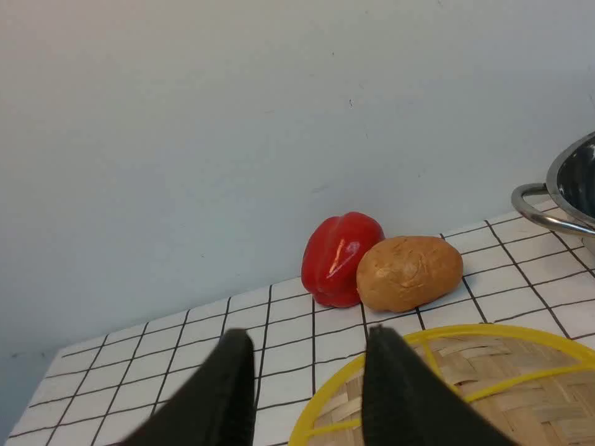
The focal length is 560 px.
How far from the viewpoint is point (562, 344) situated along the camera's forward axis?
37.5 cm

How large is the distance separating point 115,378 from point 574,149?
474 mm

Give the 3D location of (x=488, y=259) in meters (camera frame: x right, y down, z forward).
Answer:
(0.176, 0.034, 0.518)

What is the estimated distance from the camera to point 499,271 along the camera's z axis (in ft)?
1.606

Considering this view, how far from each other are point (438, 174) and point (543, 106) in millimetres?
124

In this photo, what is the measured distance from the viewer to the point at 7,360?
695mm

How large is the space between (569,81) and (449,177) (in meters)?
0.148

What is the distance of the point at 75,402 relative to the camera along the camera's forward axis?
51.7 centimetres

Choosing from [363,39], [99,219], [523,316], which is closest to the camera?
[523,316]

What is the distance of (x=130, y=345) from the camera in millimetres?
586

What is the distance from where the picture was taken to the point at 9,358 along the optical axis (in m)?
0.693

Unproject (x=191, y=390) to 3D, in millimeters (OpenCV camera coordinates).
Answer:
(-17, 26, 88)

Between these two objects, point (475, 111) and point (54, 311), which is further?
point (54, 311)

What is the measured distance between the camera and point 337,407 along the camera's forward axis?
37.9cm

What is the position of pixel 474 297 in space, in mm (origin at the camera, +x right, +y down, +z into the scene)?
(148, 63, 468)

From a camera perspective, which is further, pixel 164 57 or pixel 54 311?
pixel 54 311

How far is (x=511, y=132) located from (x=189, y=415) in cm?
57.5

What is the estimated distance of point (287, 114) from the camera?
574 millimetres

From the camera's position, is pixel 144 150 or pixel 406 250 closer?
pixel 406 250

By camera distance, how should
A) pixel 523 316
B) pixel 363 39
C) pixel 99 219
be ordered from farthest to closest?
pixel 99 219, pixel 363 39, pixel 523 316

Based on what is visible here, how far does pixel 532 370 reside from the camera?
13.74 inches

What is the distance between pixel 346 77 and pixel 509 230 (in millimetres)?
222

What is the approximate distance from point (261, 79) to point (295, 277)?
0.228m
